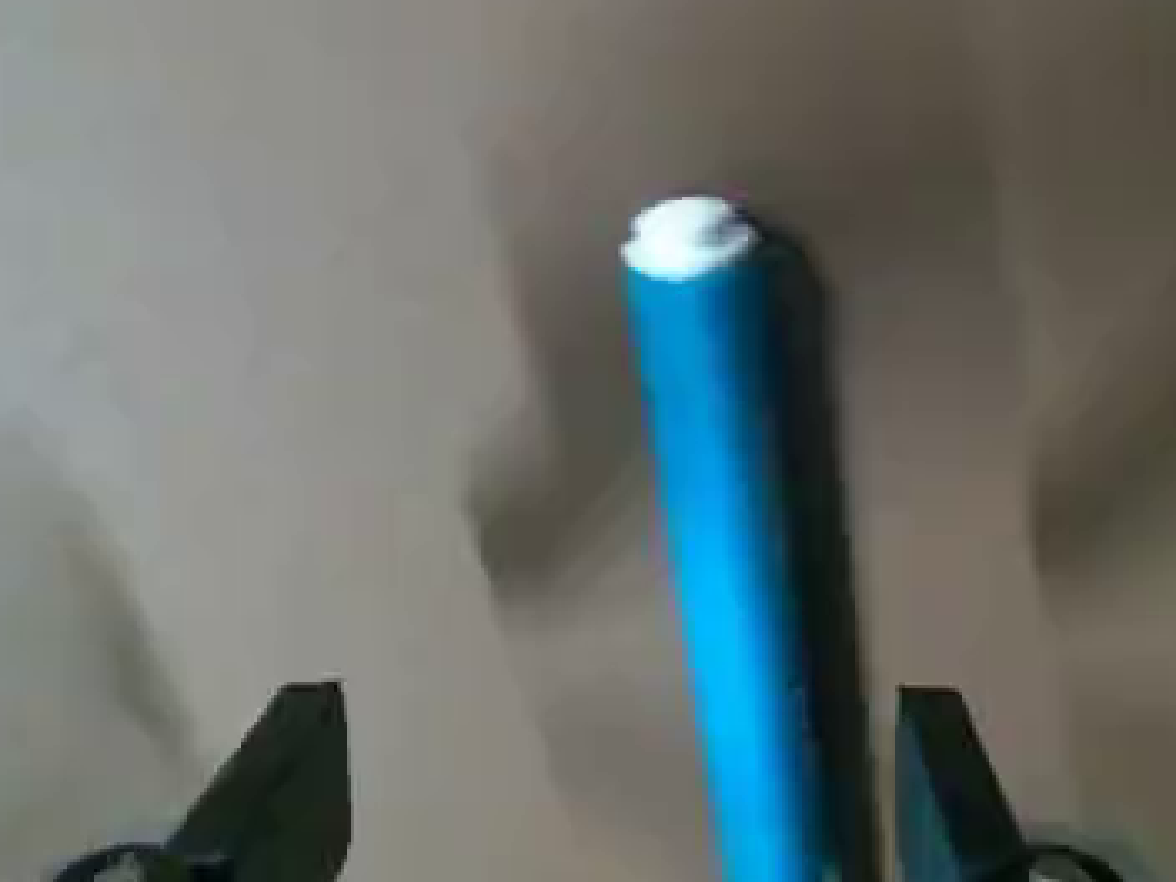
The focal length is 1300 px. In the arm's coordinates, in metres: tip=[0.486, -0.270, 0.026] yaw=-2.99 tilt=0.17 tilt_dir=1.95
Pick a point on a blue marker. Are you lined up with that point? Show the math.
Blue marker: pixel (733, 569)
Spot straight below the gripper: (630, 638)
Gap right in the image ≈ 0.012 m
Gap up in the image ≈ 0.015 m
Image right, in the arm's axes = (cos(yaw), sin(yaw)) = (cos(-2.99), sin(-2.99)) = (-0.989, -0.151)
Image up, in the arm's axes = (-sin(yaw), cos(yaw)) = (0.151, -0.989)
Move = gap right × image right + gap up × image up = 0.012 × (-0.989, -0.151) + 0.015 × (0.151, -0.989) = (-0.010, -0.017) m
Target = tip + move = (0.486, -0.270) + (-0.010, -0.017) = (0.476, -0.287) m
Distance to move = √((-0.010)² + (-0.017)²) = 0.01972 m
Lined up (within 0.02 m)? 0.01972 < 0.02, so yes
